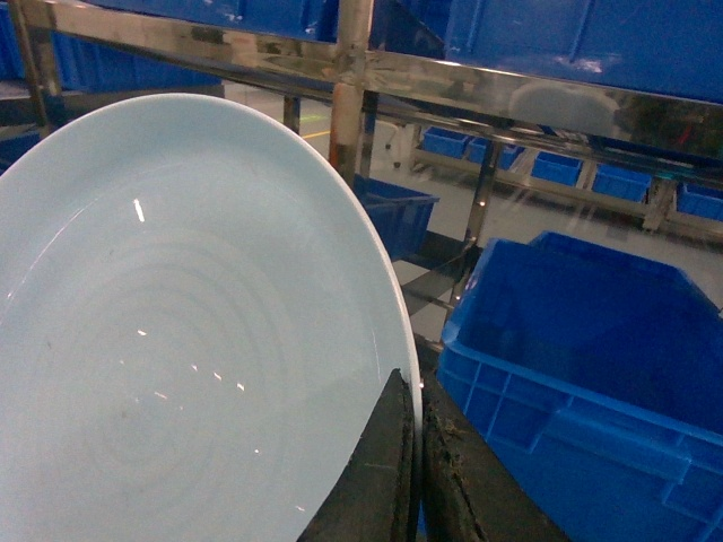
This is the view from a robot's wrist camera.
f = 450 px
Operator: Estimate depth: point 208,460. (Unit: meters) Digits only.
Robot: 0.123
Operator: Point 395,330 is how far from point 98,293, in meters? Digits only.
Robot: 0.106
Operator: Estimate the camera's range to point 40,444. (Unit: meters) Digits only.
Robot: 0.137
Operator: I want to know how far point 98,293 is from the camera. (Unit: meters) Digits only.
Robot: 0.145
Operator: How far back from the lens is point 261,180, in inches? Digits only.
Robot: 5.0
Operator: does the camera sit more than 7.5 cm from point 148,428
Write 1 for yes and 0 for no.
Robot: 1
